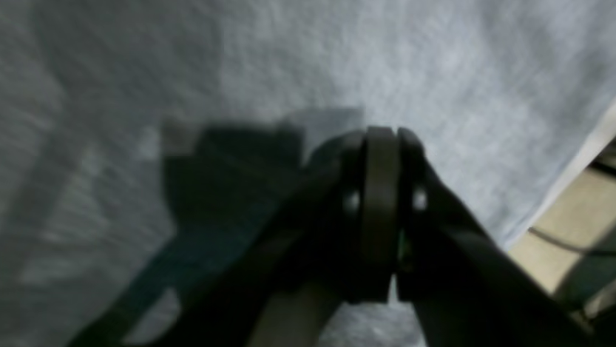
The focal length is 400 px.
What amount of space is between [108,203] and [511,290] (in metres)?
0.112

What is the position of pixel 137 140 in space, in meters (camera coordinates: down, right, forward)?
(-0.009, -0.048, 0.126)

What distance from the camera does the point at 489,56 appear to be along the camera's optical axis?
14.1 centimetres

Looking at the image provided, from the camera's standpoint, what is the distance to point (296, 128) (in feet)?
0.435

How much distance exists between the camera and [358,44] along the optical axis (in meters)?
0.131

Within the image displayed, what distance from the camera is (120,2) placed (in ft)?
0.389

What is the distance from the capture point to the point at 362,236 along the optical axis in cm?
9.5

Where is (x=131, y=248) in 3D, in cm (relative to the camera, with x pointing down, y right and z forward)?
(2.3, -5.2, 12.9)

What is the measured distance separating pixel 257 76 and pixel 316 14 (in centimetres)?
2.7

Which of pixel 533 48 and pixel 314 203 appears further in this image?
pixel 533 48

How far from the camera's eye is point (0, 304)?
12.9cm

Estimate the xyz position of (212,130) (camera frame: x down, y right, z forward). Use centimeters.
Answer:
(-1.3, -2.8, 12.9)

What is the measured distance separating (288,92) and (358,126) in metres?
0.026

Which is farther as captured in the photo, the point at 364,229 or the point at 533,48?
the point at 533,48

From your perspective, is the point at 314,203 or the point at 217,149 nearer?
the point at 314,203

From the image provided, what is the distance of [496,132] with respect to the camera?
5.78 inches

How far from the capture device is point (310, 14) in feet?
0.425

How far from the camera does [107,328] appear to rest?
13.5 cm

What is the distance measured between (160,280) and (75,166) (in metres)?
0.041

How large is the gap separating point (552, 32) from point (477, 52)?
0.035 metres

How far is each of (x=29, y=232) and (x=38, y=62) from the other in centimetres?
4.7
